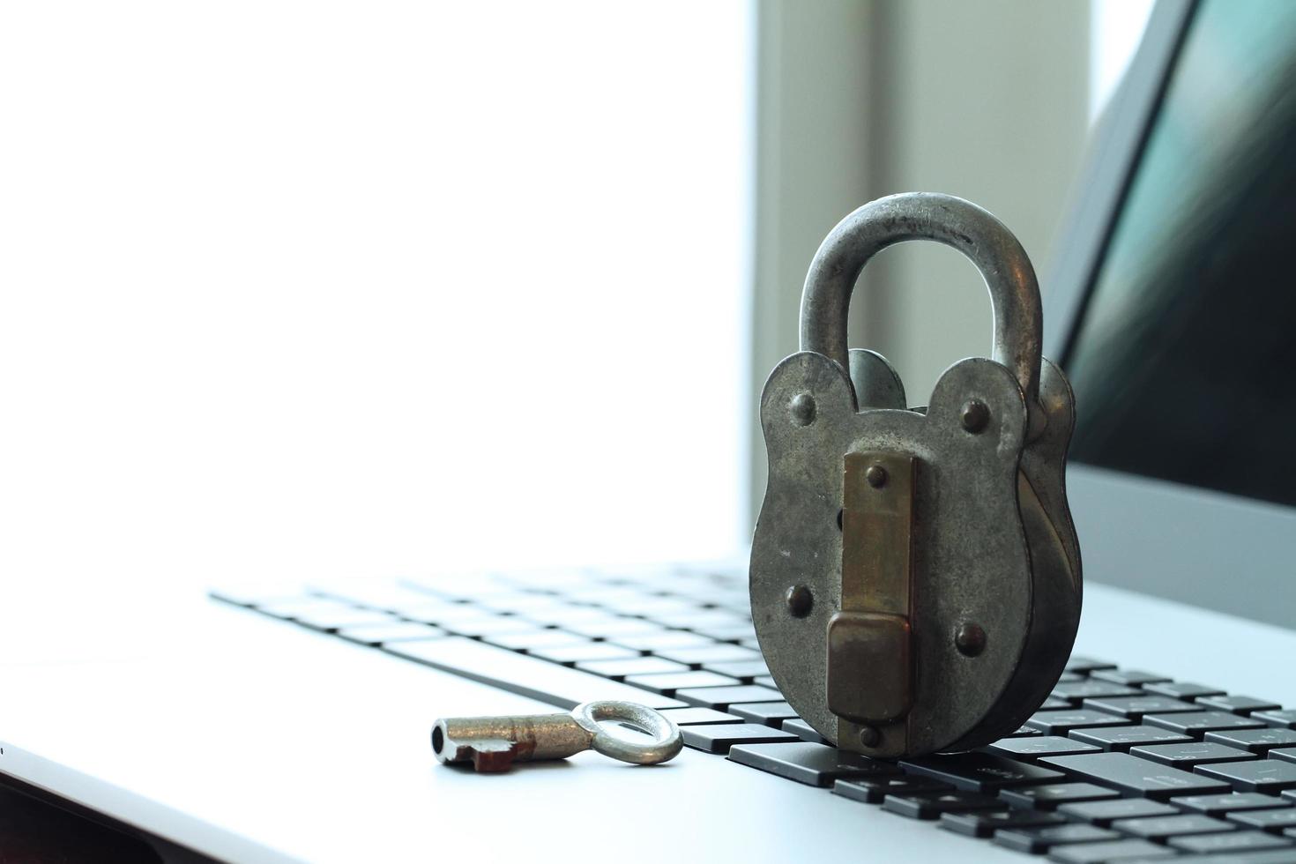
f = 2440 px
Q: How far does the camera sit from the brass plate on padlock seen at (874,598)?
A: about 17in
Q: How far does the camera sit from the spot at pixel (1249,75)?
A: about 24in
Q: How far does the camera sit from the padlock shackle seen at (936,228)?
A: about 17in
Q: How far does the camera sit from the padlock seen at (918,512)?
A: about 17in
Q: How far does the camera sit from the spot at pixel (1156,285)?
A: about 25in
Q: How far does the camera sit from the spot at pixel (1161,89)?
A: about 26in
